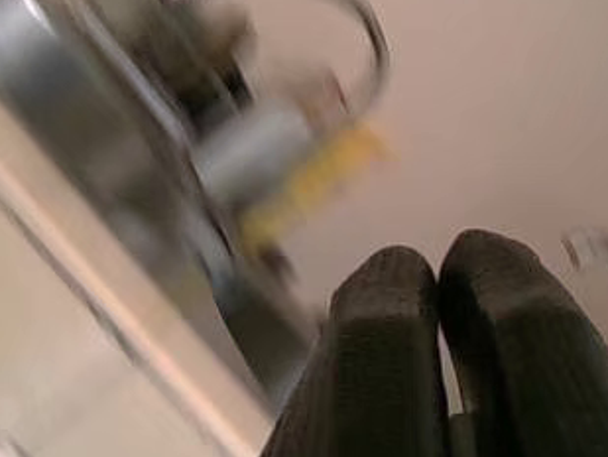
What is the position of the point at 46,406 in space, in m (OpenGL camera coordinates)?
(-0.109, -0.076, -0.352)

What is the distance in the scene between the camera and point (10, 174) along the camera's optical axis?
0.345 m

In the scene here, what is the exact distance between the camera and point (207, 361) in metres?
0.383

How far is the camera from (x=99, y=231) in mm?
378

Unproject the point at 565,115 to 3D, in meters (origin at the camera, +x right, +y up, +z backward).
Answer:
(0.296, 0.128, -0.879)

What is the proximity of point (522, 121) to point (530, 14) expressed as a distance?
118 mm

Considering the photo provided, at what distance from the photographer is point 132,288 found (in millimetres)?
369

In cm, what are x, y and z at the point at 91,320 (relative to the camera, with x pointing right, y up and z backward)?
(-9.0, -3.9, -35.0)

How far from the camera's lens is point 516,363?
6.6 cm

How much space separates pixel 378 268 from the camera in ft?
0.307

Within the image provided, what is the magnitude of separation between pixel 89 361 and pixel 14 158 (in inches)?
3.68

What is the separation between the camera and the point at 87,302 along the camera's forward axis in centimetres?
34.9

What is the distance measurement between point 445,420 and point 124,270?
0.322m

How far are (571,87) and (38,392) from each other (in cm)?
71.0

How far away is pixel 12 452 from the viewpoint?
1.156 ft

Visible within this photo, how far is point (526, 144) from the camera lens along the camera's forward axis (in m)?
0.876
